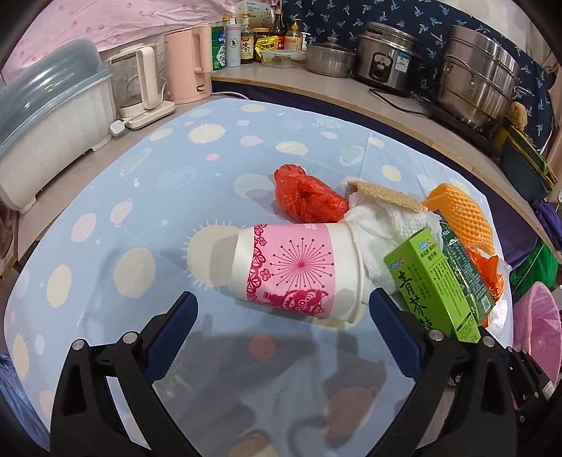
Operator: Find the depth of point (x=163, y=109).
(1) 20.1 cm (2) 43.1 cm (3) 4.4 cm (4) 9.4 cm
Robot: 2
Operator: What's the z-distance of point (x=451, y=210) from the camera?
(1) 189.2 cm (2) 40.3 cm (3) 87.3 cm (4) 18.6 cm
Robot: 4
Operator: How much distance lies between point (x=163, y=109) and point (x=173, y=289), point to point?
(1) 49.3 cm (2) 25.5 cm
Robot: 1
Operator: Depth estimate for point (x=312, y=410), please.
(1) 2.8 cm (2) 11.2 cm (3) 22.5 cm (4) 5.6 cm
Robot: 2
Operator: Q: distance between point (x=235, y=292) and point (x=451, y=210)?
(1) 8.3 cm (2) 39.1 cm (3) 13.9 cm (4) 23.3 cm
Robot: 4
